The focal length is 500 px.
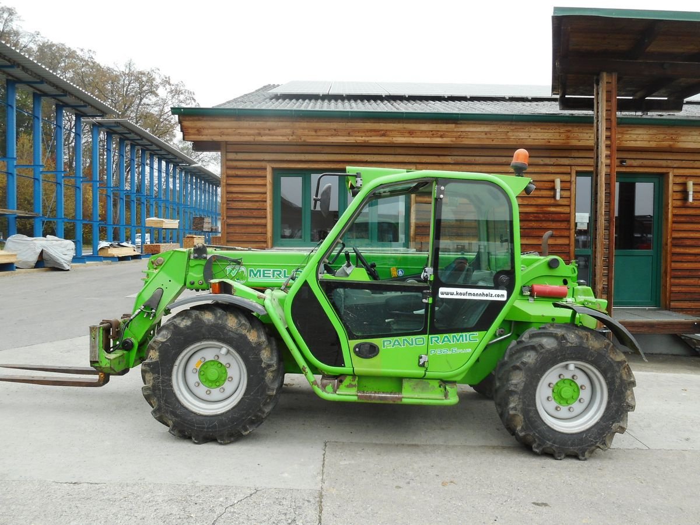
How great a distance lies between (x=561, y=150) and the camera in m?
9.01

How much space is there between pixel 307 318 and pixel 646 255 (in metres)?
8.34

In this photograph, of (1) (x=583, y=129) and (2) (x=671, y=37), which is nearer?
(2) (x=671, y=37)

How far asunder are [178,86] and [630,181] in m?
42.3

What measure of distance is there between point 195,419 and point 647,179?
923 cm

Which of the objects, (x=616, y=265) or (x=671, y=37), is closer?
(x=671, y=37)

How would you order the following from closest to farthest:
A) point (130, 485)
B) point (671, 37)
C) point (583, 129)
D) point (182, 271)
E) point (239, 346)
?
point (130, 485), point (239, 346), point (182, 271), point (671, 37), point (583, 129)

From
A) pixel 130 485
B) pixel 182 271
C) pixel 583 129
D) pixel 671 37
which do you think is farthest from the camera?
pixel 583 129

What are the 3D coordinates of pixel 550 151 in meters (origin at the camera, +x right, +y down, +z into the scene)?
(3.62, -2.00, 9.03)

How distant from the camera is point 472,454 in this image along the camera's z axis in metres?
3.85

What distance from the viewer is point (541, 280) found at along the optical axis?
431 cm

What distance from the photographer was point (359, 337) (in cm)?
387

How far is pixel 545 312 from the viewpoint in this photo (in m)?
4.02

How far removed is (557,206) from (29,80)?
679 inches

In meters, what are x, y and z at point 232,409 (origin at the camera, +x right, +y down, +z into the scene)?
(-0.89, 1.12, 3.80)

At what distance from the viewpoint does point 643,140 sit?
872 centimetres

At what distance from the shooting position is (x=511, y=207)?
12.8ft

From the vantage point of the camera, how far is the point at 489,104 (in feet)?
35.1

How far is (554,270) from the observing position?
4312 mm

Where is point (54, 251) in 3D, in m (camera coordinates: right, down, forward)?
(-9.82, -0.36, 16.61)

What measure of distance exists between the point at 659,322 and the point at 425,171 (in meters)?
6.33

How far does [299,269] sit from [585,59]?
16.9 feet

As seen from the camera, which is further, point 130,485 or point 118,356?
point 118,356
